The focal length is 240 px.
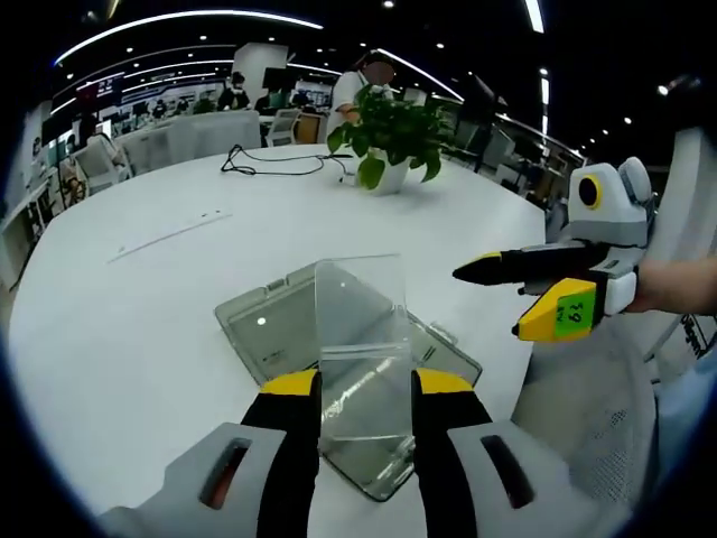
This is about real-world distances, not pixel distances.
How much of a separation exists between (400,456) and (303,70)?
5770 millimetres

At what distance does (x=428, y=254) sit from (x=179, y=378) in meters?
0.431

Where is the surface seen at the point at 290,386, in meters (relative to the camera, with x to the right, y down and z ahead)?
(-0.030, 0.049, 0.086)

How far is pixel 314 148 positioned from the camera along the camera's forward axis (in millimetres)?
1031

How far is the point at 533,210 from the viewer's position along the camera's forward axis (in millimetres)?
1164

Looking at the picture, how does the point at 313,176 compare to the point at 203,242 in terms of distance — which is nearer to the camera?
the point at 203,242

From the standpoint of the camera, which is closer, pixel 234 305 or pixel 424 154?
pixel 234 305

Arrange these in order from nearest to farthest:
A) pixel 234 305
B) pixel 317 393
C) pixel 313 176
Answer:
pixel 317 393
pixel 234 305
pixel 313 176

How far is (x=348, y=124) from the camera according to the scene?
0.561 meters

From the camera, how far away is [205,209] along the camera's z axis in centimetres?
41.9

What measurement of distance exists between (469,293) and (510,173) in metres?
5.000

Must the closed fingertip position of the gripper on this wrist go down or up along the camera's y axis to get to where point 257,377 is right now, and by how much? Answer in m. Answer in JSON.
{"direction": "down", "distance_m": 0.032}

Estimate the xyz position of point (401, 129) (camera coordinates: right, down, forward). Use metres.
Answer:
(0.091, -0.338, 0.504)

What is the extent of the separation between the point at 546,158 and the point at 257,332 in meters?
5.693

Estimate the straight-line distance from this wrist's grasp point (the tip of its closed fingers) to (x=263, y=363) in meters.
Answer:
0.117

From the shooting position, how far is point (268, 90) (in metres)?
2.628

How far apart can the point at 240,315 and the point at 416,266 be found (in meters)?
0.287

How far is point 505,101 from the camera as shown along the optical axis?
3455mm

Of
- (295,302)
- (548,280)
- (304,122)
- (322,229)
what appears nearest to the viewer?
(548,280)

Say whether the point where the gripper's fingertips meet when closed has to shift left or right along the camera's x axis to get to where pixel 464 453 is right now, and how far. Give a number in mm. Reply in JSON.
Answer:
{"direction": "right", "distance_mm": 23}

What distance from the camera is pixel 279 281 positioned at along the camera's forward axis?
0.860 feet

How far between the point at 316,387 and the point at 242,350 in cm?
13.6

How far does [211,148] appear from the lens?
789 mm

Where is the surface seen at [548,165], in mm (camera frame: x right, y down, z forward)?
(3900, -2168, 3526)

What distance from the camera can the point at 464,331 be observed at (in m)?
0.298

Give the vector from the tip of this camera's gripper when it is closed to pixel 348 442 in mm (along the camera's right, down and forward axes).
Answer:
(-17, 93, 49)
